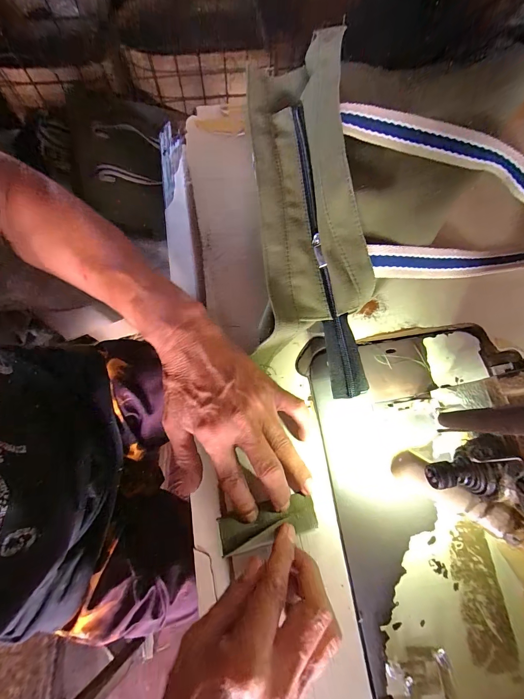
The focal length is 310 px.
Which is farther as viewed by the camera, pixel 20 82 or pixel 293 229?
pixel 20 82

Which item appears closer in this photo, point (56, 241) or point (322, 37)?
point (56, 241)

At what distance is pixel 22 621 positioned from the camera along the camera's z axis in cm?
35.9

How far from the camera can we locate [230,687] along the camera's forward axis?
167 mm

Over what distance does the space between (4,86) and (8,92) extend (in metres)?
0.01

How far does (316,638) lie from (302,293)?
0.24m

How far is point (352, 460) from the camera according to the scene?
28.1 cm

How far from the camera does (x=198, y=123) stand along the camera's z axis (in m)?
0.37

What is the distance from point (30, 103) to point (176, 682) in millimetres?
1140

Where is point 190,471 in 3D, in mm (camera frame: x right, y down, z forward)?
(-58, 98, 249)

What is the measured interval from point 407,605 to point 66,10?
113.9cm

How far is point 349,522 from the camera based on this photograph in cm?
26.9

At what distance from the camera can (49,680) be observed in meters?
0.47

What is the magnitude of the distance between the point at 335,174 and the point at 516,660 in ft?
1.36

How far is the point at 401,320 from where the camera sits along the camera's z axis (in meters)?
0.31

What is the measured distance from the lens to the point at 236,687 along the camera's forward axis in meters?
0.17

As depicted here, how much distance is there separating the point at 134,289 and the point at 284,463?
186 mm

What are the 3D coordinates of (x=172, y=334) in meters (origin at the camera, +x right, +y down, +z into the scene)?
(-0.069, -0.012, 0.241)

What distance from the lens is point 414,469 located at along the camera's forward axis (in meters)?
0.17

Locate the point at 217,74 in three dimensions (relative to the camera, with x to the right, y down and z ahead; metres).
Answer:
(-0.111, -0.686, 0.773)

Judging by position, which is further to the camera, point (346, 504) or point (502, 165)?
point (502, 165)

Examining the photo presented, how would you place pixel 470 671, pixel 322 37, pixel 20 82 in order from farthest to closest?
pixel 20 82, pixel 322 37, pixel 470 671

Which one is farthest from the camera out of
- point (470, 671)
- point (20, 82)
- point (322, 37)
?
point (20, 82)
